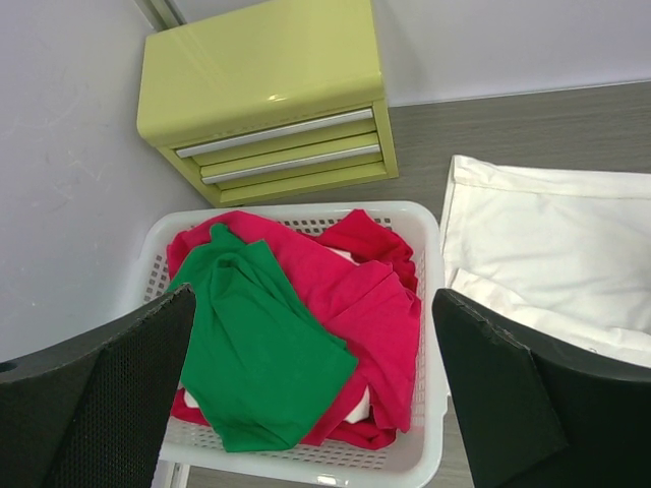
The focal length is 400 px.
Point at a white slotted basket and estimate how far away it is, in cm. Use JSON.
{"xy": [408, 463], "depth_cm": 32.5}
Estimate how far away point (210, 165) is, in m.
0.525
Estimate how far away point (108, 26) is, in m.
0.426
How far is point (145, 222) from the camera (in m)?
0.486
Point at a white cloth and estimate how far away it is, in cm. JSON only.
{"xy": [547, 246], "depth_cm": 45.8}
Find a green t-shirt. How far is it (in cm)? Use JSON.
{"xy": [265, 370], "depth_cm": 38.2}
